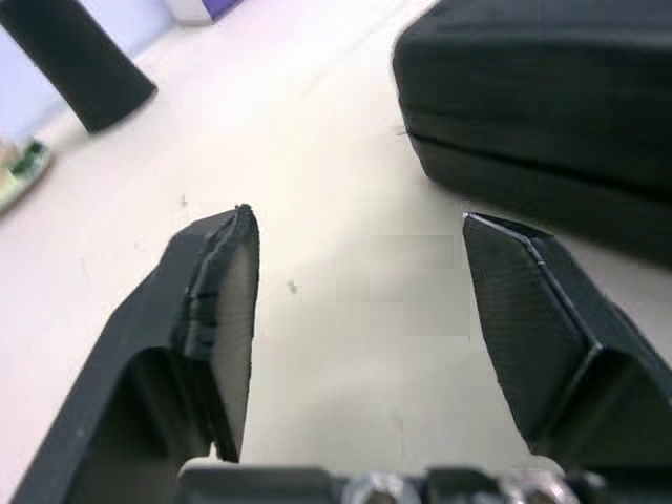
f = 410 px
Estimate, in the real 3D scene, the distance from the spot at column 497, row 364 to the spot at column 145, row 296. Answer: About 7 cm.
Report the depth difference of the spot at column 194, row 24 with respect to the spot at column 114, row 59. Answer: About 17 cm.
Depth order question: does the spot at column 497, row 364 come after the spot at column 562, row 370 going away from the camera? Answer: Yes.
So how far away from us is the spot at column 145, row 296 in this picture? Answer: About 6 cm.
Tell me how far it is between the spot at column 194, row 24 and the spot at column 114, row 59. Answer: About 22 cm.
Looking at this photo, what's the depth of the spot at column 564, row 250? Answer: About 7 cm.
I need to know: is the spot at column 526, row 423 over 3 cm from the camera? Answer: Yes.
